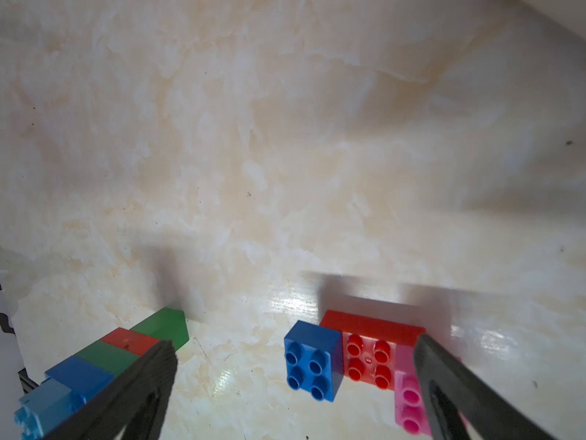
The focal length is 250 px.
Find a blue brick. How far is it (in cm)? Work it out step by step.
Location: (313, 343)
Opposite edges: (285, 361), (342, 361)
Size in the image = 342 - 285 = 57 px
Actual size ≈ 3.6 cm
Distance from the camera = focal length · actual size / size in the image = 250 · 3.6 / 57 = 15.8 cm
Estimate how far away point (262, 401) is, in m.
0.233
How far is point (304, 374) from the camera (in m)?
0.154
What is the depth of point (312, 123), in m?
0.162
